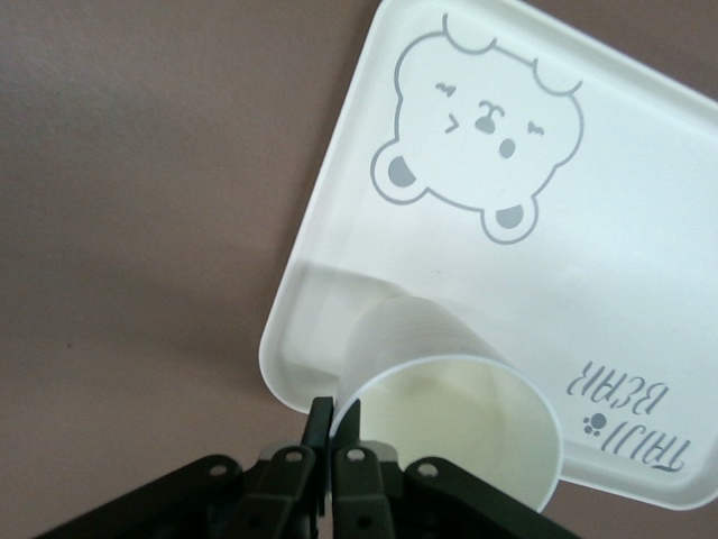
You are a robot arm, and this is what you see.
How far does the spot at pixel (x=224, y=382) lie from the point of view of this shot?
Estimated at 0.229m.
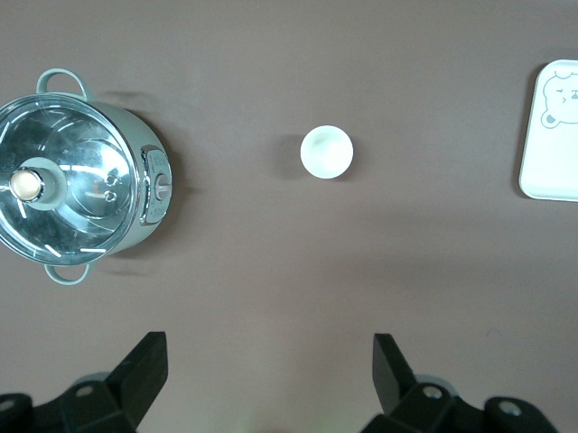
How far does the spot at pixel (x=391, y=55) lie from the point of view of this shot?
Estimated at 0.569m.
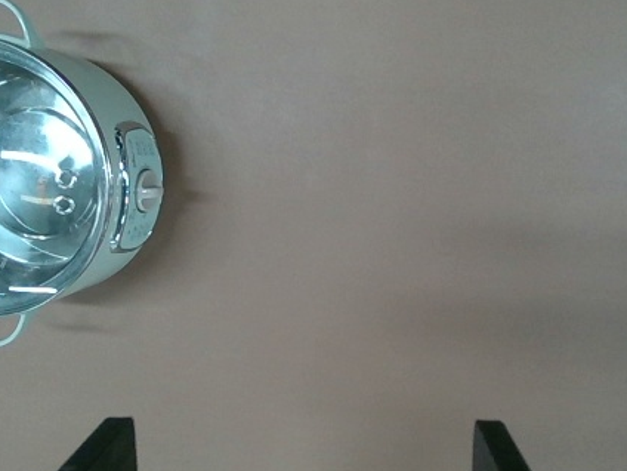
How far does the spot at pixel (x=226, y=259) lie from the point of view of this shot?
Estimated at 0.632m.
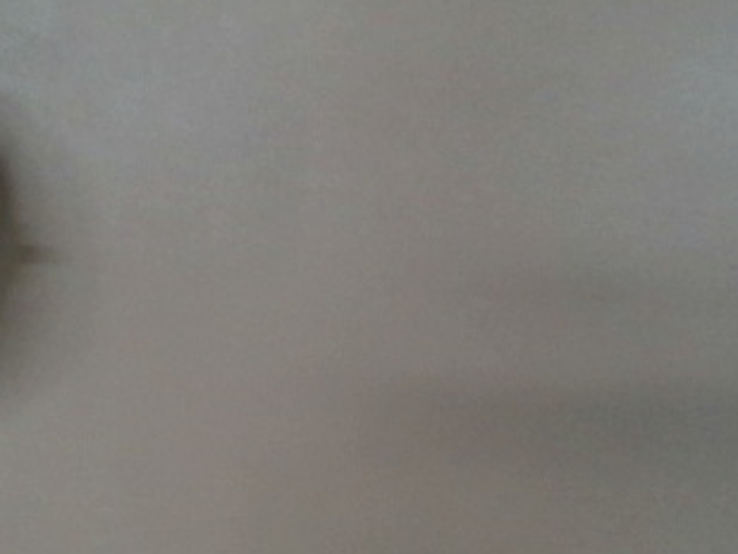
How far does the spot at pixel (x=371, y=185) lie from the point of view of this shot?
Estimated at 0.610m.
